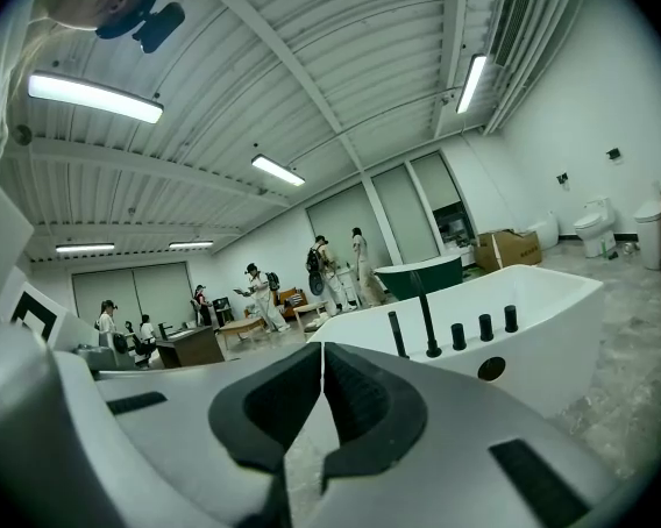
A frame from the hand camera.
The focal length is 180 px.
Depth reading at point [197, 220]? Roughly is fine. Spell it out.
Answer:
Three hundred thirty-seven centimetres
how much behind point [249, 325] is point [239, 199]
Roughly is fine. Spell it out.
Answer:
Forty-four centimetres
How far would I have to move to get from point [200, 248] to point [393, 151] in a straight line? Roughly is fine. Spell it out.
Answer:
Five hundred eighty-eight centimetres
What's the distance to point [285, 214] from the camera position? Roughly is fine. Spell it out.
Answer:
Four hundred fifty-one centimetres
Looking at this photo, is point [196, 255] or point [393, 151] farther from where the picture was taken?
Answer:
Point [196, 255]
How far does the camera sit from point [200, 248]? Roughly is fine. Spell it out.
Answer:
Four hundred sixty-five centimetres
